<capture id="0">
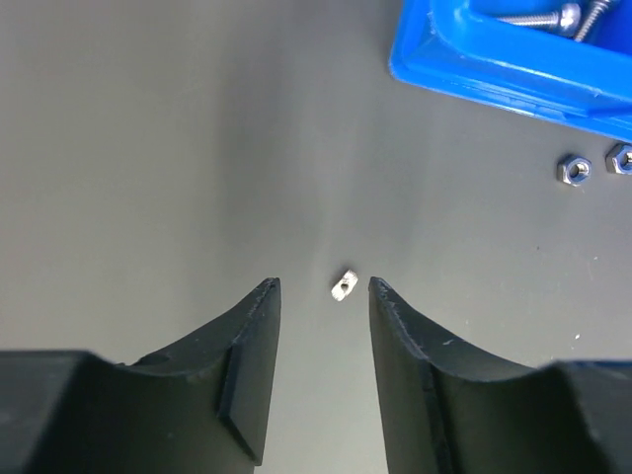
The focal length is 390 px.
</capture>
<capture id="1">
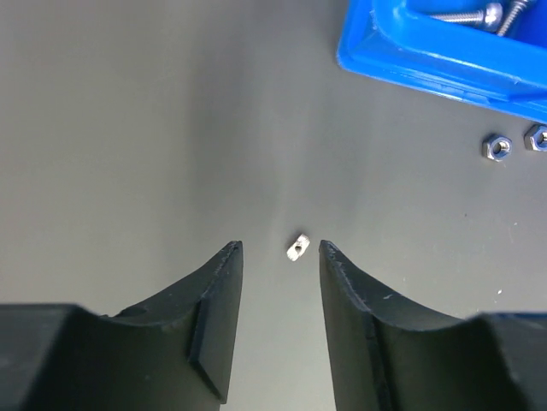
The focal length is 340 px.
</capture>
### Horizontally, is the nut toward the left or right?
Right.

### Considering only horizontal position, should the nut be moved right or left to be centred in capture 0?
Left.

